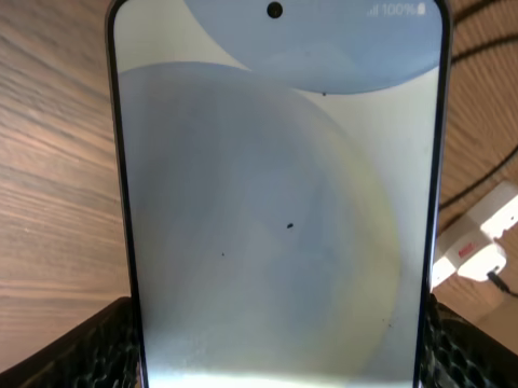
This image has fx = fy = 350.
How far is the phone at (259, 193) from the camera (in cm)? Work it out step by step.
Actual size ≈ 7.4 cm
Edges: (121, 193), (437, 193)
Size in pixels = 437 - 121 = 316 px
Distance = focal length × actual size / size in pixels = 350 × 7.4 / 316 = 8.2 cm
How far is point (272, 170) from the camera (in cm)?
8.1
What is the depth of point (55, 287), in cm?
26.0
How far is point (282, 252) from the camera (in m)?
0.09
